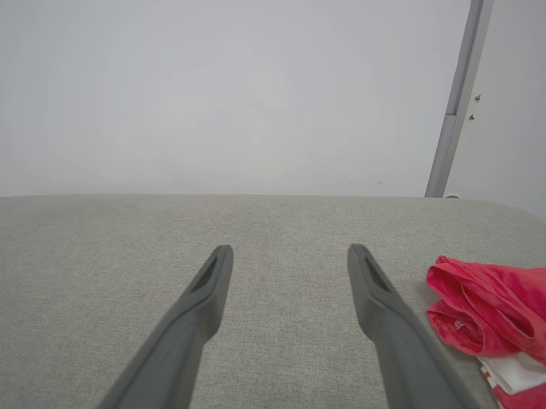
camera-to-surface at column 89, row 210 distance (inches)	18.1
the surface at column 304, row 163 distance from viewpoint (inches)	24.5
the surface at column 81, row 189 depth (from camera) (inches)	27.5
the surface at column 465, row 252 camera range (inches)	12.5
